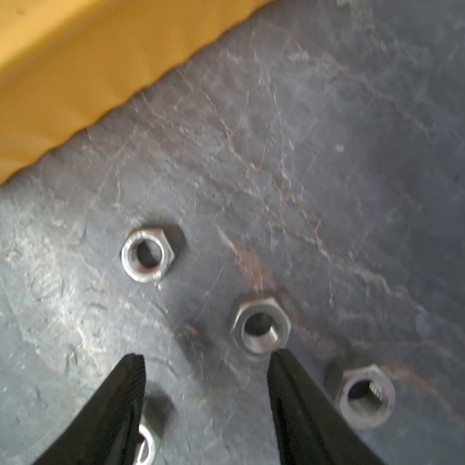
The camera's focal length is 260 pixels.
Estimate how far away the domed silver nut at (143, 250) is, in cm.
10.9
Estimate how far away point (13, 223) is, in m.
0.120
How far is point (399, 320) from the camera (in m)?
0.121
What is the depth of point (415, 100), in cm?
11.9
